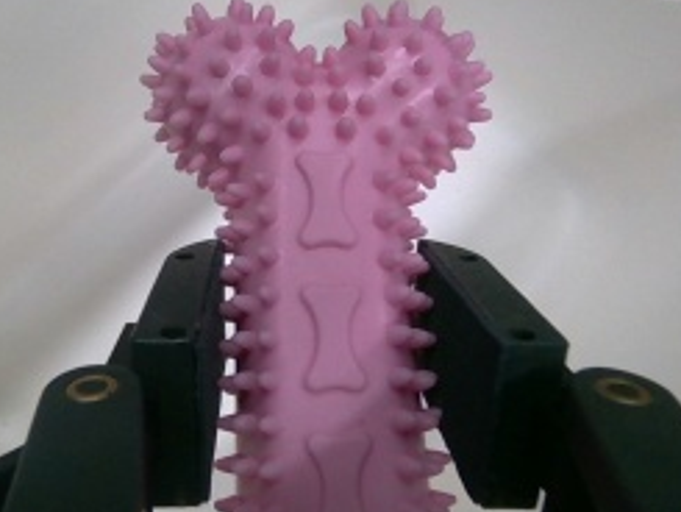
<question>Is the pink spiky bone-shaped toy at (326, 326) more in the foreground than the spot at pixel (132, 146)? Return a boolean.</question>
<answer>True</answer>
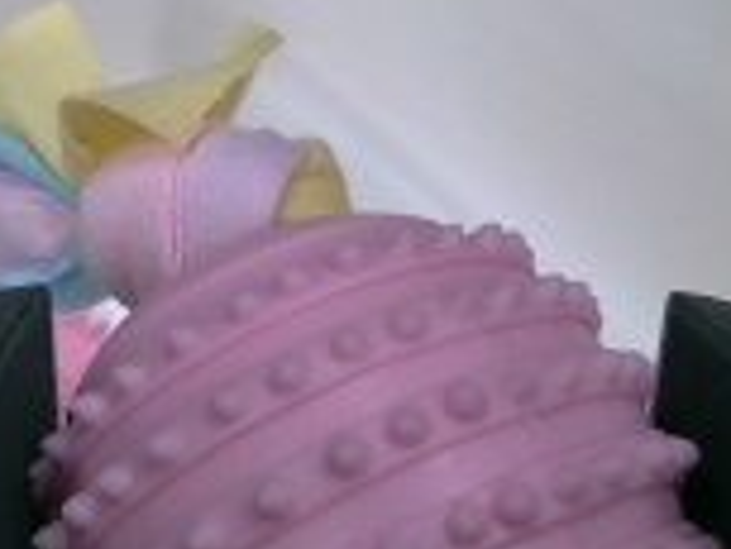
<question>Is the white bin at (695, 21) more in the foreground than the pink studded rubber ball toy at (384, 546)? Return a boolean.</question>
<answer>False</answer>
